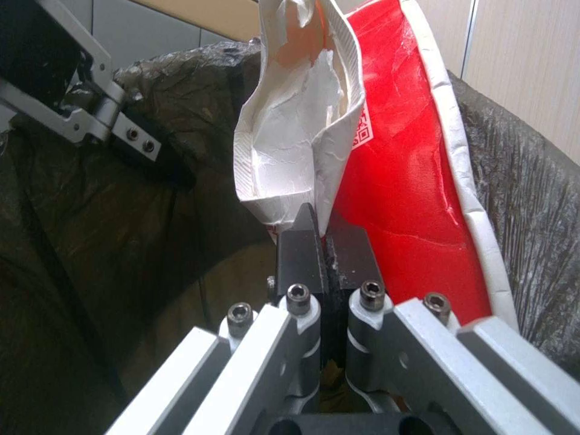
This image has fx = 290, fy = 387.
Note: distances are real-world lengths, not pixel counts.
Straight-line distance, pixel (550, 74) to pixel (479, 55): 0.206 m.
The camera sees pixel (517, 56) at a depth of 0.857 m.
Checking pixel (550, 74) against pixel (479, 55), the farther from the camera turns out to be pixel (479, 55).
